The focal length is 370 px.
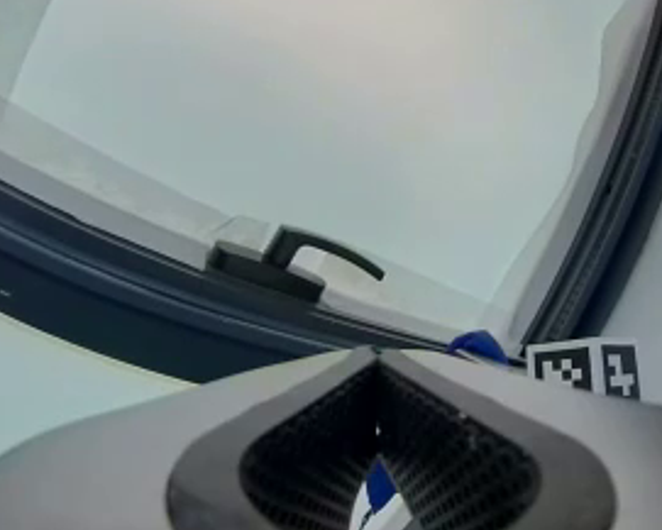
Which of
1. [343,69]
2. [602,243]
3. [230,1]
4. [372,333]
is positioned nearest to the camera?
[230,1]

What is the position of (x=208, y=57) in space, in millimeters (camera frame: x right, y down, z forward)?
(-117, -182, 294)

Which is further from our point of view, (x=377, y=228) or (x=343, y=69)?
(x=377, y=228)

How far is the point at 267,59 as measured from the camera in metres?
0.307

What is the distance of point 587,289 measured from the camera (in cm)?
45.3

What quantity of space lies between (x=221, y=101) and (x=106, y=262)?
173mm

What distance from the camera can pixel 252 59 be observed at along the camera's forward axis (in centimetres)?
30.4

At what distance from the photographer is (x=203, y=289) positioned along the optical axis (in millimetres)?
323

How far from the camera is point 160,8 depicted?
0.264 m

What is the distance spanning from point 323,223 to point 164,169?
168mm

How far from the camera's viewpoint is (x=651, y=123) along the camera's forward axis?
38.8cm

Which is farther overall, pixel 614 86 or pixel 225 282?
pixel 614 86

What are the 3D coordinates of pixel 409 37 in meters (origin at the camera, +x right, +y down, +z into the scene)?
(0.079, -0.234, 0.327)

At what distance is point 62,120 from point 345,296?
341 millimetres

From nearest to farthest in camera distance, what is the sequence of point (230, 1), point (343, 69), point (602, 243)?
point (230, 1) < point (343, 69) < point (602, 243)

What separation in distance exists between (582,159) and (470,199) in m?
0.205

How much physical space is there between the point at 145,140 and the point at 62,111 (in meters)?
0.083

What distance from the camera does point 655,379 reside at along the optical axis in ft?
1.257

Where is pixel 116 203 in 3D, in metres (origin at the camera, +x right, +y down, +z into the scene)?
(-0.205, -0.049, 0.329)

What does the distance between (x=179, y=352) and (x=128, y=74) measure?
0.824ft

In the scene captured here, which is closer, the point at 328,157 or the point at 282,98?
the point at 282,98

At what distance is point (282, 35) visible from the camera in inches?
11.81

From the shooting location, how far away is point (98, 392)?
0.380 m
